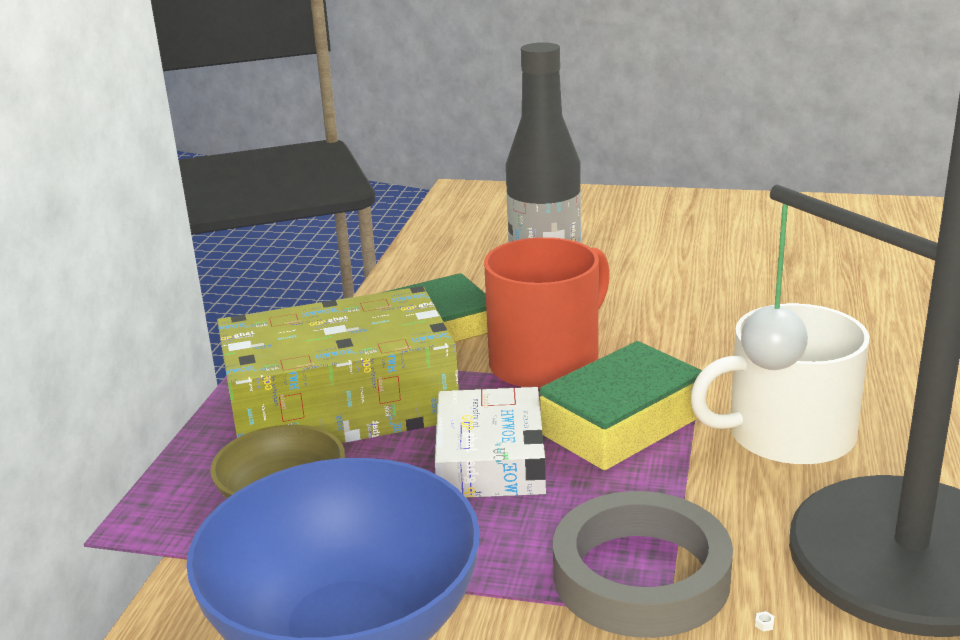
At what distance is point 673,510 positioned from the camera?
69.5 cm

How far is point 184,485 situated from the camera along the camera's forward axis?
30.86 inches

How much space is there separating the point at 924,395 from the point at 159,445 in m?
0.982

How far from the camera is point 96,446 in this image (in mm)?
1242

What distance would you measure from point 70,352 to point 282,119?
9.291ft

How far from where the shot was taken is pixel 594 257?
874mm

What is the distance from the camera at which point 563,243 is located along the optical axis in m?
0.906

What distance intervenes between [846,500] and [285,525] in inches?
13.56

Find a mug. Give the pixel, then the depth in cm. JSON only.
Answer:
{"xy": [543, 314], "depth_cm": 84.7}

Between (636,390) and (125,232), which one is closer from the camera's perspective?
(636,390)

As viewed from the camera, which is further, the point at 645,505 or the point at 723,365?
the point at 723,365

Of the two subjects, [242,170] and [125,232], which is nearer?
[125,232]

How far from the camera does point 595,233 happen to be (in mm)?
1142

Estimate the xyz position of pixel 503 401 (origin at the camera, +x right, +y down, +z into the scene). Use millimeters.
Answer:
(16, 57, 805)

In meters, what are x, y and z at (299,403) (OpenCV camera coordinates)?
(-0.125, 0.058, 0.797)

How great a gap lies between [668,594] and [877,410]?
28.6 centimetres

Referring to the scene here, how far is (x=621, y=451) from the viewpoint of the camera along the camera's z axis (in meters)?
0.778

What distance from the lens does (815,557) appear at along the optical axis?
0.669 m

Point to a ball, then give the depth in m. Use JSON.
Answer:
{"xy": [774, 337], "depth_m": 0.690}
